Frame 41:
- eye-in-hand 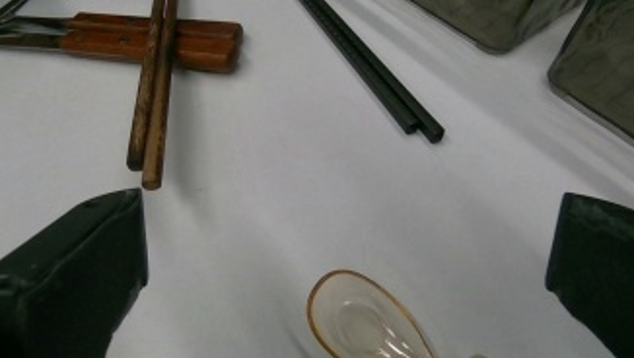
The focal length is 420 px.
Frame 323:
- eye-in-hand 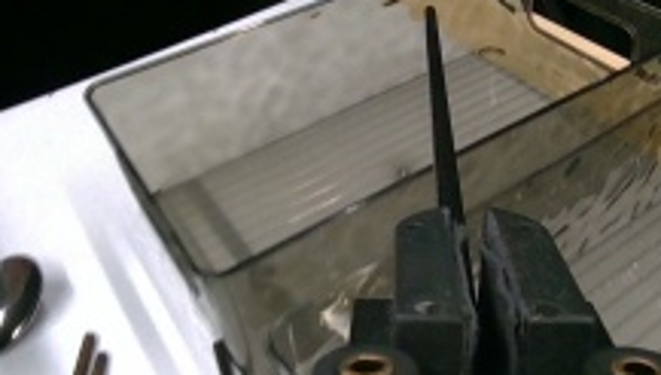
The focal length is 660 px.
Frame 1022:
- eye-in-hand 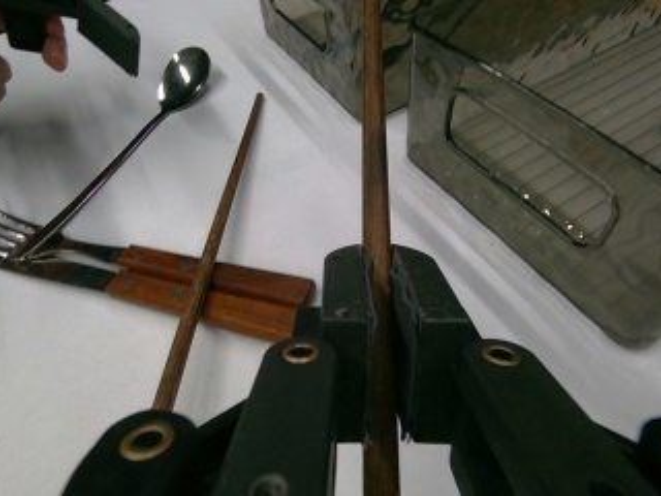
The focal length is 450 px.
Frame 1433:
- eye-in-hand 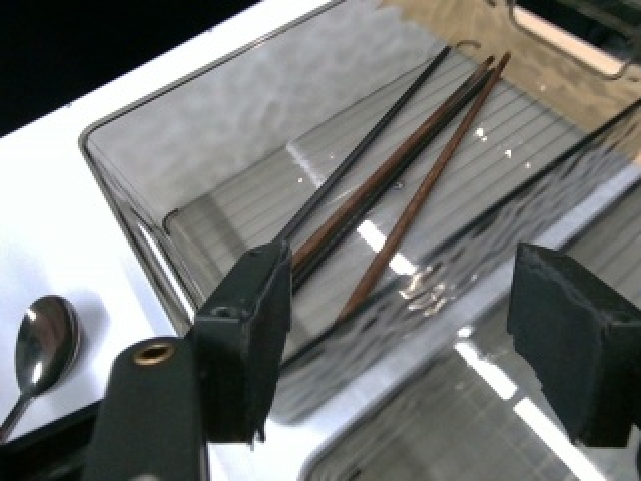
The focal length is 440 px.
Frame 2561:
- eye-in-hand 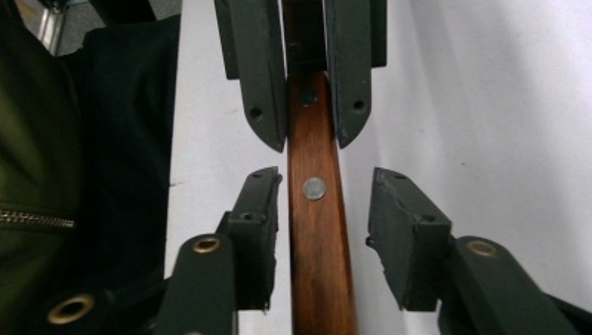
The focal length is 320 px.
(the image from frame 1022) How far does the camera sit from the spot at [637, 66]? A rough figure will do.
Roughly 284 millimeters from the viewpoint.
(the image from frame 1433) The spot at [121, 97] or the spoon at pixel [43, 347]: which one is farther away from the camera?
The spot at [121, 97], it's more distant.
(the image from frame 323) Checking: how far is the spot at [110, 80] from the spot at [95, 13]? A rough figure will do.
roughly 603 millimeters
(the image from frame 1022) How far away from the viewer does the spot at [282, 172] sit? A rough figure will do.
About 257 millimeters from the camera.
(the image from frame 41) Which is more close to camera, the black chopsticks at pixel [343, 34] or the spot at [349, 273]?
The nearer one is the spot at [349, 273].
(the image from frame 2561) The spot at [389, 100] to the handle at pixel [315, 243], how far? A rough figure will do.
Around 98 millimeters.
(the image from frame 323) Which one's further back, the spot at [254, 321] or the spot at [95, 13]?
The spot at [95, 13] is further.
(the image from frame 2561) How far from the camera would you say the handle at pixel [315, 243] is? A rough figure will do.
That's 76 millimeters.
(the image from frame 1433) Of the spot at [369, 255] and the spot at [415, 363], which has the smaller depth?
Looks like the spot at [415, 363].
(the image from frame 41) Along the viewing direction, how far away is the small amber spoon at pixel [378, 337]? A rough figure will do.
It's roughly 140 millimeters from the lens.
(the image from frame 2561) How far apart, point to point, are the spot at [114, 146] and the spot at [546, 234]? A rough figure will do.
That's roughly 253 millimeters.
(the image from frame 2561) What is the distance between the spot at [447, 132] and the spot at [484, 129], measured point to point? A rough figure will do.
My estimate is 16 millimeters.
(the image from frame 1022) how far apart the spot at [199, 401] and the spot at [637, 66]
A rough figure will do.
The distance is about 322 millimeters.
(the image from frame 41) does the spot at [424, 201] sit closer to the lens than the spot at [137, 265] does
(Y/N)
N
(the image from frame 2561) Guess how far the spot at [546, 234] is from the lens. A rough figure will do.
Close to 123 millimeters.
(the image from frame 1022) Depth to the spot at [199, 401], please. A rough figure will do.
Looks like 181 millimeters.
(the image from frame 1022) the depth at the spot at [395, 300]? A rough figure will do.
Its depth is about 80 millimeters.
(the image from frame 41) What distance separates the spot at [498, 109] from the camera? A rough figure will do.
About 190 millimeters from the camera.
